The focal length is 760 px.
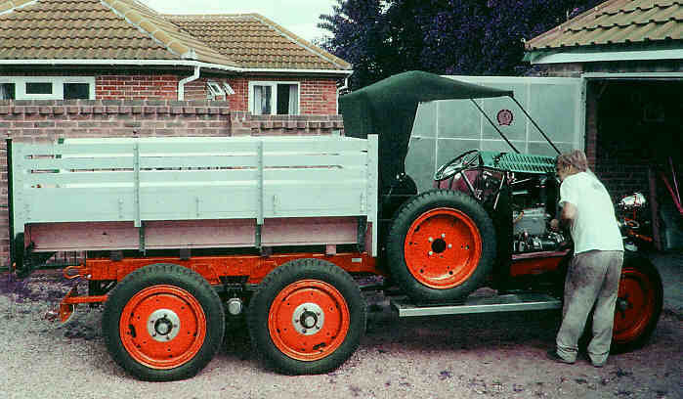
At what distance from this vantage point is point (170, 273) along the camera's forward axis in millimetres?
6004

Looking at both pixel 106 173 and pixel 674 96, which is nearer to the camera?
pixel 106 173

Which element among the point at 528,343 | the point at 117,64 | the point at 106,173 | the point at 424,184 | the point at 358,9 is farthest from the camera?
the point at 358,9

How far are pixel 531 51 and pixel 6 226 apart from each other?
296 inches

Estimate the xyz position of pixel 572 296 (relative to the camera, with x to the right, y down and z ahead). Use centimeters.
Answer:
(194, 82, 643)

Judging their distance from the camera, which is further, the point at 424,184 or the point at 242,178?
the point at 424,184

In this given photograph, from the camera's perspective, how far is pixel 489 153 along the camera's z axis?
24.0 feet

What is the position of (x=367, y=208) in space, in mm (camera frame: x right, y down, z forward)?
(215, 76, 6215)

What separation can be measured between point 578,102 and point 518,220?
4631 mm

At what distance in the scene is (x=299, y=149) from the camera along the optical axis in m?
6.25

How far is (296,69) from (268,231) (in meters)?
14.6

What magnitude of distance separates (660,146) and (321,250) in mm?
7016

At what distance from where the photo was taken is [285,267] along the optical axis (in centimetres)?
614

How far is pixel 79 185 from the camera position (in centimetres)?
603

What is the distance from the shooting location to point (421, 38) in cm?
2931

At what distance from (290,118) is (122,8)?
26.5 ft

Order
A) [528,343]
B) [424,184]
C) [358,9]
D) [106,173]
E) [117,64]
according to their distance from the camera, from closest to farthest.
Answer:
[106,173] → [528,343] → [424,184] → [117,64] → [358,9]

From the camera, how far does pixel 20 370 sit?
6.35 metres

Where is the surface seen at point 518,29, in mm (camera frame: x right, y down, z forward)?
(5577, -5345, 24078)

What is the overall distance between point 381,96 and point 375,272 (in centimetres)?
158

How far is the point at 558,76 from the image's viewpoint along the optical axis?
39.2 ft

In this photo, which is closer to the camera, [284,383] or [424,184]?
[284,383]

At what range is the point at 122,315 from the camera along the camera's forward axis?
595cm
